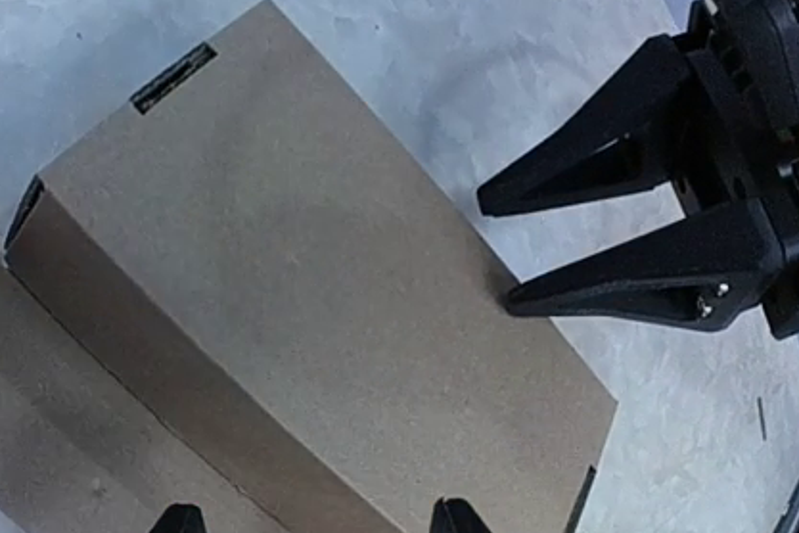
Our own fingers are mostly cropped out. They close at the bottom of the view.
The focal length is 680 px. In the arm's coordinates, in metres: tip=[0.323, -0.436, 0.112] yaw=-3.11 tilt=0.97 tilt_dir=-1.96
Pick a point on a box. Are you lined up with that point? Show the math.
Box: pixel (240, 242)
Going straight down, the gripper lands at: (136, 498)
Gap right in the image: about 0.008 m
Gap up in the image: about 0.062 m
Image right, in the arm's axes = (cos(yaw), sin(yaw)) = (cos(-3.11), sin(-3.11)) = (-1.000, -0.032)
Image up, in the arm's axes = (-sin(yaw), cos(yaw)) = (0.032, -1.000)
Move = gap right * image right + gap up * image up = 0.008 * (-1.000, -0.032) + 0.062 * (0.032, -1.000) = (-0.006, -0.062) m
Goal = tip + move = (0.323, -0.436) + (-0.006, -0.062) = (0.317, -0.498) m
Distance to move = sqrt((-0.006)^2 + (-0.062)^2) = 0.062 m
Lined up (within 0.02 m)? 0.062 >= 0.02, so no
